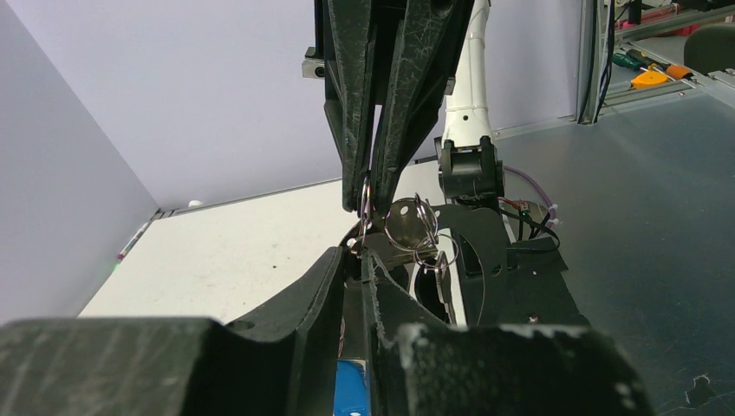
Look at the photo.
Of the point at (123, 108) and the point at (596, 176), the more remote from the camera is the point at (123, 108).
The distance between the lens and the point at (534, 113) is 77 centimeters.
The camera is separated from the point at (446, 347) by 3 centimeters.
The point at (280, 185) is at a depth of 93 centimeters.
The distance between the lens and the point at (25, 270) is 66 centimeters.
